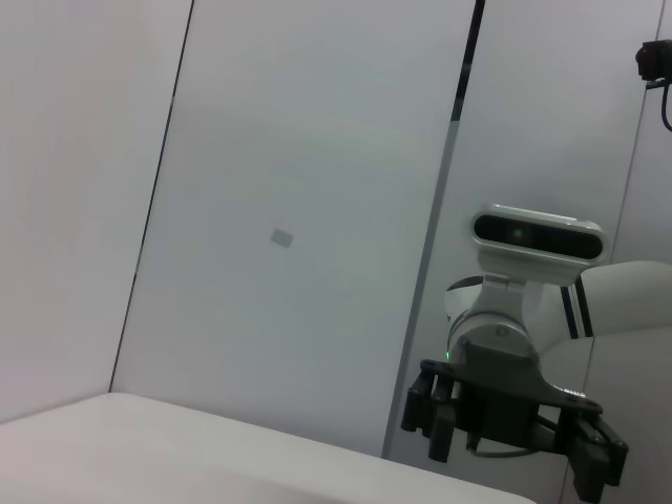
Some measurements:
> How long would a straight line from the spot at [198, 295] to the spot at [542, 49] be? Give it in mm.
621 millimetres
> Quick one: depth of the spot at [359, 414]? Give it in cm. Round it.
83 centimetres
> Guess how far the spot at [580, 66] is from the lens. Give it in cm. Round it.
97 centimetres
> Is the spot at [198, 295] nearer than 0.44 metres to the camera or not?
no
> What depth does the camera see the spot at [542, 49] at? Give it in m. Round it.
0.97 metres
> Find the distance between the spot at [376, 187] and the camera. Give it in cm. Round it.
83 centimetres
